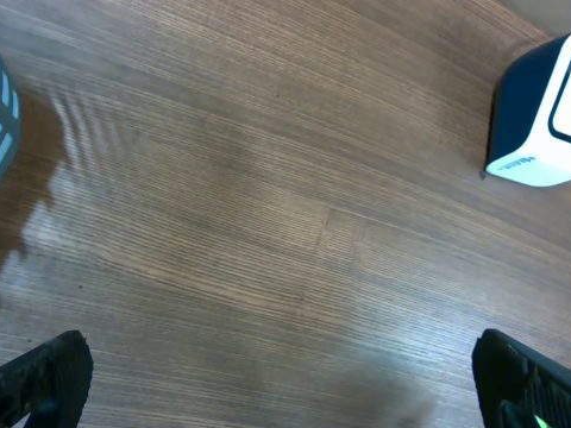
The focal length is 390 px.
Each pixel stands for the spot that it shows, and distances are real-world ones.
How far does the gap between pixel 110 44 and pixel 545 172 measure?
15.56 inches

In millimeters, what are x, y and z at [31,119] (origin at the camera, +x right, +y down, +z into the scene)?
(-180, -67, 271)

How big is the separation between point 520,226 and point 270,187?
26.8cm

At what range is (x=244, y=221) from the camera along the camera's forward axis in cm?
31.0

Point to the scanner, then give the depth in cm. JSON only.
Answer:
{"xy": [563, 107], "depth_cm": 33.1}

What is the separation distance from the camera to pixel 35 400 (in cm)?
7.5

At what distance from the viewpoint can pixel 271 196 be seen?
0.319 m

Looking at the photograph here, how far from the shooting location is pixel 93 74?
11.28 inches

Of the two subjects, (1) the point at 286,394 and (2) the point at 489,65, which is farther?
(2) the point at 489,65

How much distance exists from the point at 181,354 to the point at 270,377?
72 millimetres

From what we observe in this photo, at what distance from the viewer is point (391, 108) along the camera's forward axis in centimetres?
36.3

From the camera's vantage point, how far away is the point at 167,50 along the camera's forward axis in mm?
305

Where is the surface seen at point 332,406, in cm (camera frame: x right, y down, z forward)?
(3.9, 15.8, 31.7)

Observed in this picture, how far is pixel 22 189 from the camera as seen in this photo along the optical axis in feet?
0.870

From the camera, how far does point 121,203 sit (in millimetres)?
284

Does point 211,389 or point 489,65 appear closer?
point 211,389

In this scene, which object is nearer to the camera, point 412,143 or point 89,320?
point 89,320

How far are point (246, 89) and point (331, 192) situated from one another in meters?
0.112
